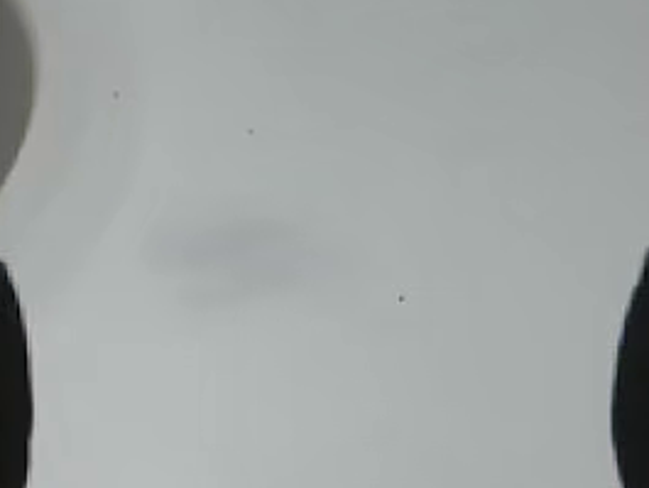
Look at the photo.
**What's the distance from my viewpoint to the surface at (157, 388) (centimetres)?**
36.3

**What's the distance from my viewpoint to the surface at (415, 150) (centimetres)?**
39.6

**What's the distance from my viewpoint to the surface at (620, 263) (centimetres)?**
36.9

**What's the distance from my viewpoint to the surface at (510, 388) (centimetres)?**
35.2

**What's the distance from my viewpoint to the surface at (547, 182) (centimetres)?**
38.6

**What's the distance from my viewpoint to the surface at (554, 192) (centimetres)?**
38.3

